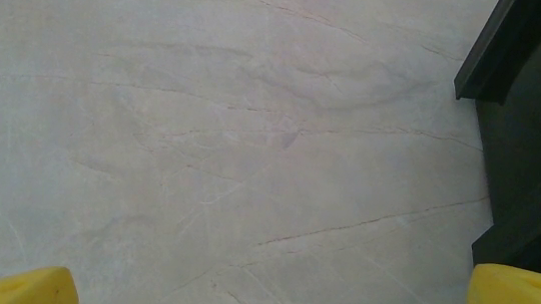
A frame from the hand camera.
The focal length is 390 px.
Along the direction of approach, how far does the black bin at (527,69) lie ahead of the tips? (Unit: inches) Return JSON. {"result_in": 3.1}
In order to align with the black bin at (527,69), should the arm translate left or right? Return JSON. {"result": "right"}
